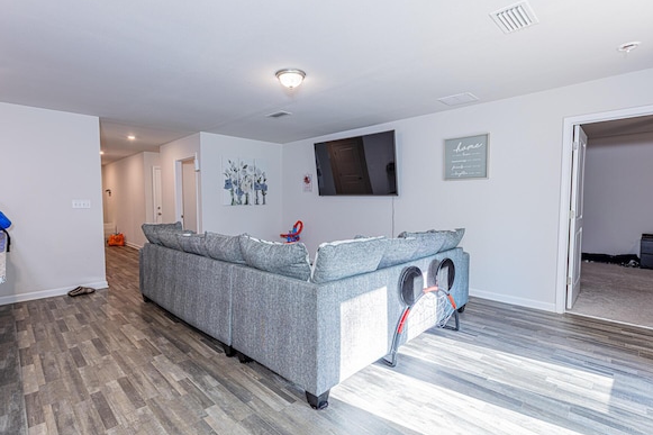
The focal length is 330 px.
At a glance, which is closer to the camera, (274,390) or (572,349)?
(274,390)

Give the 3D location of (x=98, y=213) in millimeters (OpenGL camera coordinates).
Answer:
(-2988, 59, -4260)

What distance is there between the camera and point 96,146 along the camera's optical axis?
4.21 m

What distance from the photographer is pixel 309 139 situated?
5872mm

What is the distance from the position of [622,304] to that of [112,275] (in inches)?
258

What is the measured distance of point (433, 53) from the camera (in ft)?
8.36

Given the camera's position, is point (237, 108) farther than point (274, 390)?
Yes

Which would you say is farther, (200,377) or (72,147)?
(72,147)

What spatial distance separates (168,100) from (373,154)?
106 inches

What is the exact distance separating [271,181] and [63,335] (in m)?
4.09

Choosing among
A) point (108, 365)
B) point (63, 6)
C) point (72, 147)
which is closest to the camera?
point (63, 6)

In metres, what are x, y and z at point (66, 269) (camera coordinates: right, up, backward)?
(-3.23, -0.64, -4.03)

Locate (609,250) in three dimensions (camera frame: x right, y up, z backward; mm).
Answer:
(5262, -608, -6419)

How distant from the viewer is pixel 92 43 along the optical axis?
7.36 feet

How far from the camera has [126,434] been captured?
1.63 meters

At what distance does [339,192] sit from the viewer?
5.34 m

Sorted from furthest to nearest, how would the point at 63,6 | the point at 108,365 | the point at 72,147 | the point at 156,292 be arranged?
the point at 72,147
the point at 156,292
the point at 108,365
the point at 63,6

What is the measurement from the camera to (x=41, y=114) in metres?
3.79

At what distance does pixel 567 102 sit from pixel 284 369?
11.8 feet

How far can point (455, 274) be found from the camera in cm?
323

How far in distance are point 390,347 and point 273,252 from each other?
1083 millimetres

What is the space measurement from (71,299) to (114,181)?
19.8 feet

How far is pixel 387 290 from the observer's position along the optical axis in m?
2.31
